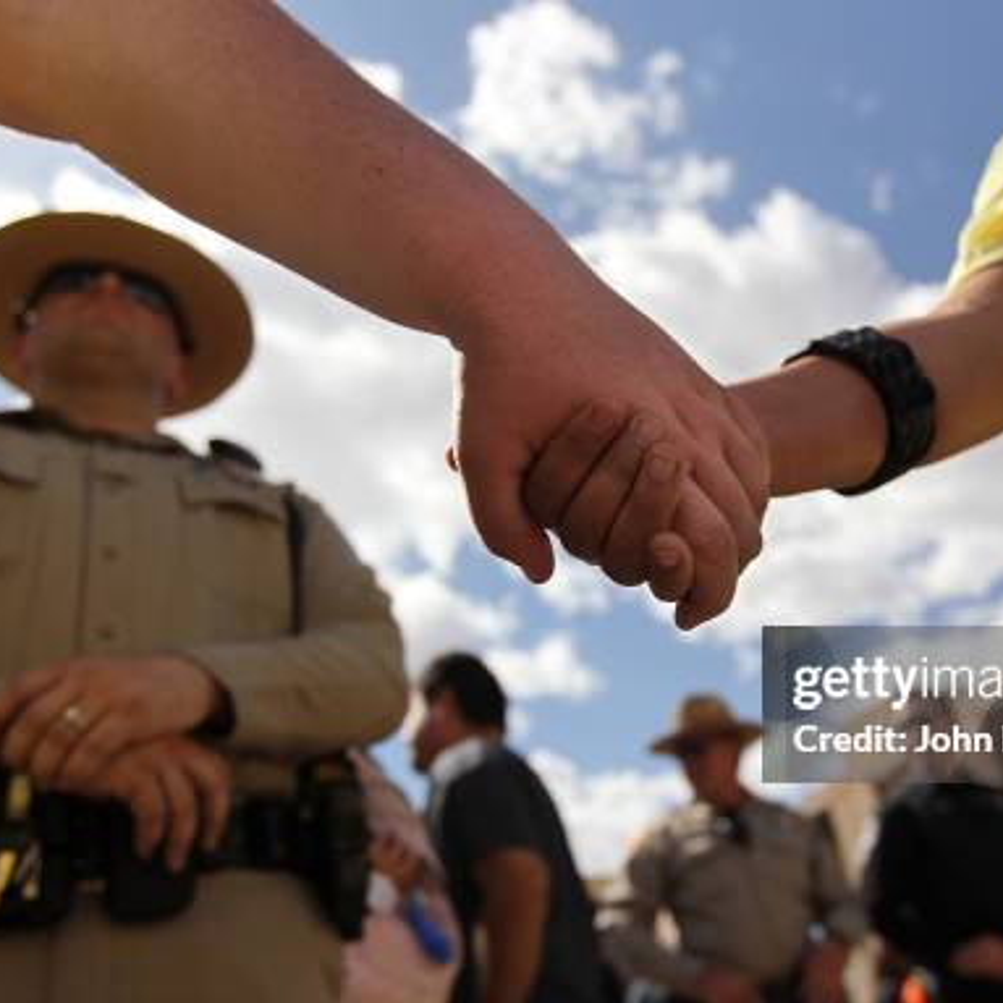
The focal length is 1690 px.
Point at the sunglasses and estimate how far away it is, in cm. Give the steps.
Position in the image: (129, 281)
Edges: (43, 278), (182, 310)
Size in pixels = sqrt((182 - 43)**2 + (310 - 278)**2) = 143 px
Physical size ~ 15.2 cm
Depth = focal length * physical size / size in pixels = 1690 * 15.2 / 143 = 179.6 cm
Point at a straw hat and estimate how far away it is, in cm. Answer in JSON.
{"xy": [103, 244], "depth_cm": 185.2}
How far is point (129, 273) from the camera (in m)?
1.828
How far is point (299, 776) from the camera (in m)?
1.424
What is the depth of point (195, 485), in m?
1.546
